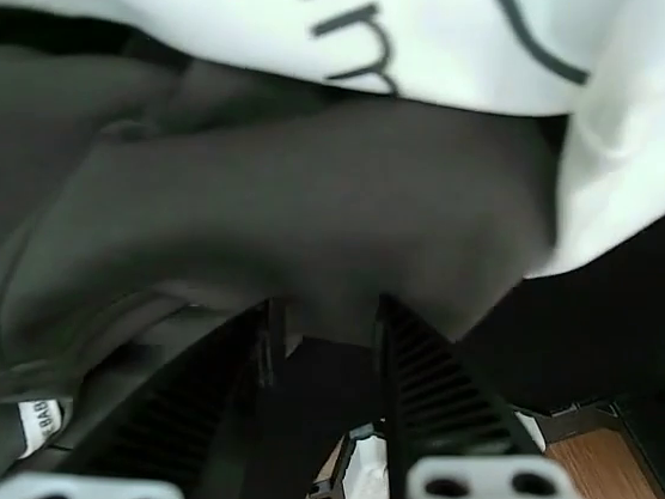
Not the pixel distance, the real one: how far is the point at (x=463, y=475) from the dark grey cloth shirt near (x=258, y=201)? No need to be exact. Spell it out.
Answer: Seven centimetres
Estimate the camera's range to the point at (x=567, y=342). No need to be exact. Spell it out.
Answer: Twenty-one centimetres
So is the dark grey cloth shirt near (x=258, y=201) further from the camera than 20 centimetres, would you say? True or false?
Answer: False
